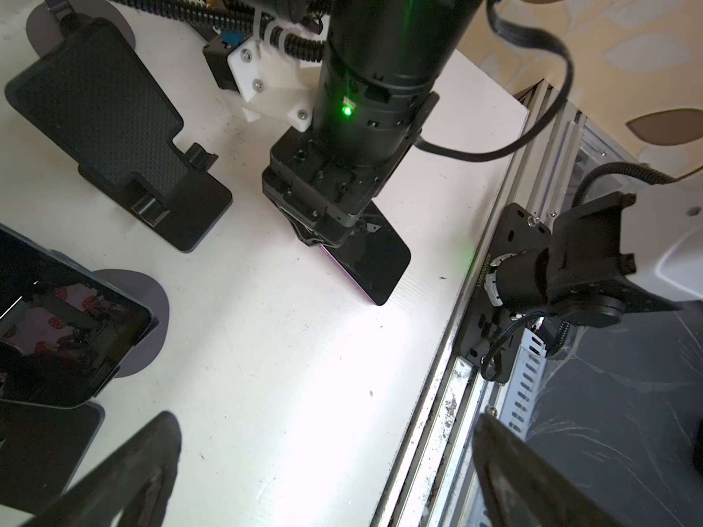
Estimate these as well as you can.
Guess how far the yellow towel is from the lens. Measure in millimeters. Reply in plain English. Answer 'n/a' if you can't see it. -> n/a
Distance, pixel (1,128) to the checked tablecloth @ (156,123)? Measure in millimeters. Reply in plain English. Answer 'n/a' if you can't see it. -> n/a
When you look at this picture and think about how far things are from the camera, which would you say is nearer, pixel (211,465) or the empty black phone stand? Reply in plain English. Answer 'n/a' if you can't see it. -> It's the empty black phone stand.
